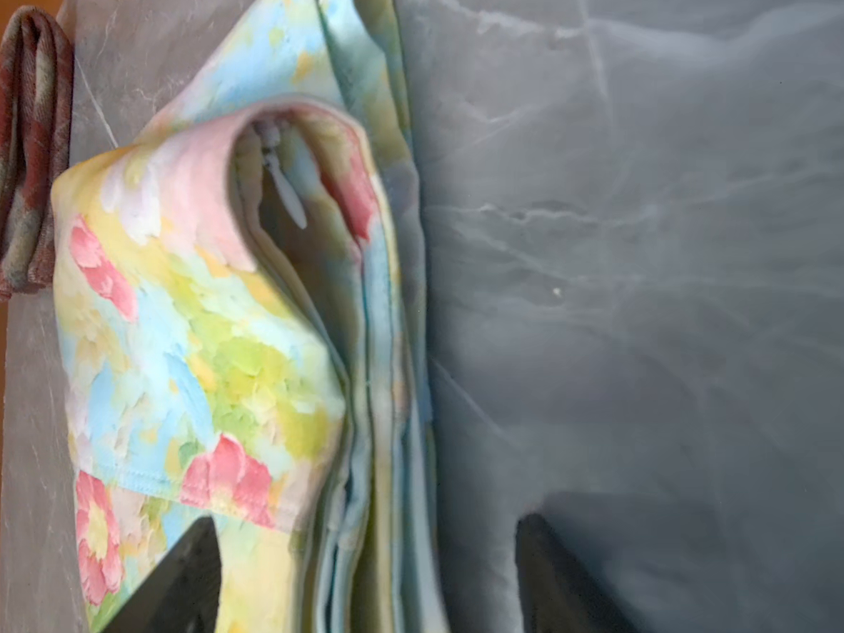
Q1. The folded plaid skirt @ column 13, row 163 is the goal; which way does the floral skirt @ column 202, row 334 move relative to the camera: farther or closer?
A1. Farther

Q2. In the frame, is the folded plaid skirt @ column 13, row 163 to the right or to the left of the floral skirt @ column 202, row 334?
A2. Left

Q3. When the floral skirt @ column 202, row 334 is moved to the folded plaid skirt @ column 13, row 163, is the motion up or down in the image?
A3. Up

